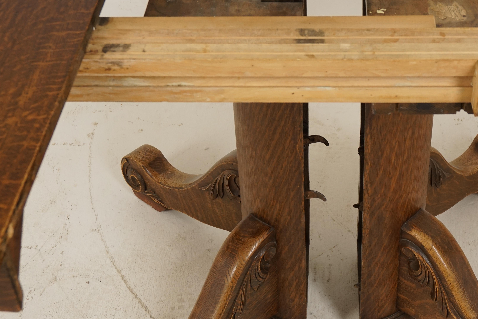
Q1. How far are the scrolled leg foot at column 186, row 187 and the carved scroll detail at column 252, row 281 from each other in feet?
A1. 1.2

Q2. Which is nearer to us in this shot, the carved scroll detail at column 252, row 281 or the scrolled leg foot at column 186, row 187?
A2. carved scroll detail

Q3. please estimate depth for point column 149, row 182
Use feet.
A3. 7.3

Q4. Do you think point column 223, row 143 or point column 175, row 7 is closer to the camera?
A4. point column 175, row 7

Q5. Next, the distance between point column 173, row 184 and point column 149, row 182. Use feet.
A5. 0.2

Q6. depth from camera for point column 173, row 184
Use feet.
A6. 7.2

